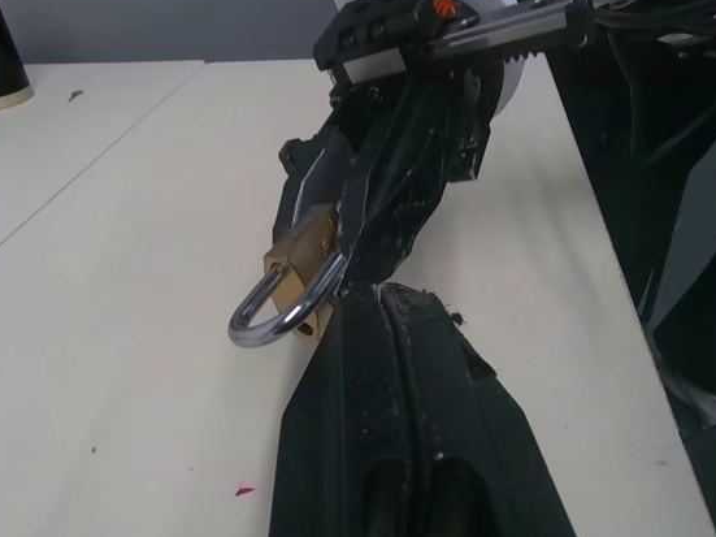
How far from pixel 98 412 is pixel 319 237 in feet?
0.553

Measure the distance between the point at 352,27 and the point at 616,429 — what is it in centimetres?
17.9

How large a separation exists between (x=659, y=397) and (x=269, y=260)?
0.623 ft

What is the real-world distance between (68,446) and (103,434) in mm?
14

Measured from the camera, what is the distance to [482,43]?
138 mm

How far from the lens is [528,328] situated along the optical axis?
24.8 cm

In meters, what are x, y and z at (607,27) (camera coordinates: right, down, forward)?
(0.128, -0.124, 0.263)

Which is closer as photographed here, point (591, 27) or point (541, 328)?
point (591, 27)

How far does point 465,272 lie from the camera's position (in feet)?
0.922

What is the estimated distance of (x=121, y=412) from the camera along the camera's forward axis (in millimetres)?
222

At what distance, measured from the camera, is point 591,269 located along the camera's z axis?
0.279 meters

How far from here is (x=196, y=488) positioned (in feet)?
0.636

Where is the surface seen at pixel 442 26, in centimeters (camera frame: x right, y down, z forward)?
(2.4, -6.8, 14.3)

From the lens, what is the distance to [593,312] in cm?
25.5

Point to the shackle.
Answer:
(265, 319)

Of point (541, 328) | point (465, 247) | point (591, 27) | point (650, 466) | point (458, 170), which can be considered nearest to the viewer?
point (591, 27)

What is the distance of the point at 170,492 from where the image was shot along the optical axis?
0.193 m

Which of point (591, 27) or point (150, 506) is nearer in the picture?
point (591, 27)
